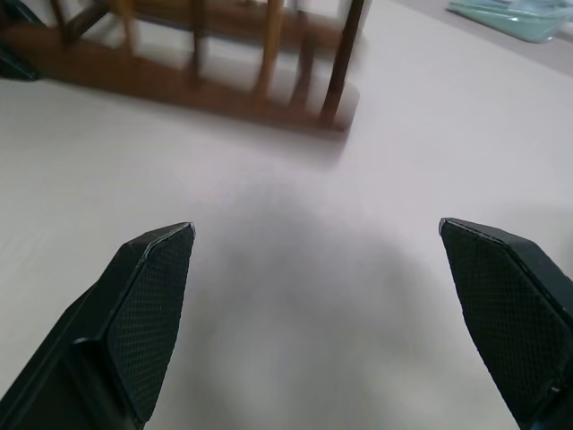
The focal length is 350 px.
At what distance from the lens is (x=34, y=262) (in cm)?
13.4

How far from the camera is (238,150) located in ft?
0.62

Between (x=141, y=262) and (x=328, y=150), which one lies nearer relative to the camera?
(x=141, y=262)

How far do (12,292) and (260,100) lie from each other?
14.4cm

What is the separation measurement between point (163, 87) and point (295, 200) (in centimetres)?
10.2

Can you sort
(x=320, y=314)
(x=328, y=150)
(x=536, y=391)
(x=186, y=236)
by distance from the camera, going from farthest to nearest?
(x=328, y=150) > (x=320, y=314) > (x=186, y=236) > (x=536, y=391)

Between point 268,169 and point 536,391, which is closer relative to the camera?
point 536,391

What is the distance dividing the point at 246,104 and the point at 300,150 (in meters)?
0.04

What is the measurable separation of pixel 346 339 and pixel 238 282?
0.05 m

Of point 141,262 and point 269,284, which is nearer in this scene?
point 141,262

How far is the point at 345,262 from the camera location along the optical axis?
154 millimetres

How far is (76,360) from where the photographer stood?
56 millimetres

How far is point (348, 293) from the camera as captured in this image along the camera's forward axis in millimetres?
144

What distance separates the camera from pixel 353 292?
144 millimetres

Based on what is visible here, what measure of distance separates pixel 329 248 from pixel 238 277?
0.143 feet

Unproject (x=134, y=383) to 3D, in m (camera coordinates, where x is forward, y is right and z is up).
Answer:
(0.065, -0.027, -0.031)

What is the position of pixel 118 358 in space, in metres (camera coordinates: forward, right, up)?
(0.060, -0.028, -0.025)

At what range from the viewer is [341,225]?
0.548 feet

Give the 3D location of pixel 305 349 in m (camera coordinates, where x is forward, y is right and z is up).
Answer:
(0.127, 0.009, -0.049)

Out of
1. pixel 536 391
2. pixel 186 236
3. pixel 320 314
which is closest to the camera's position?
pixel 536 391

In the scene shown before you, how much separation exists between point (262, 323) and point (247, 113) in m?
0.12

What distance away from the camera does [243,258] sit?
0.481 ft

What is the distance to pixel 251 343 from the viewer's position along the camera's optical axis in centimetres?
12.4
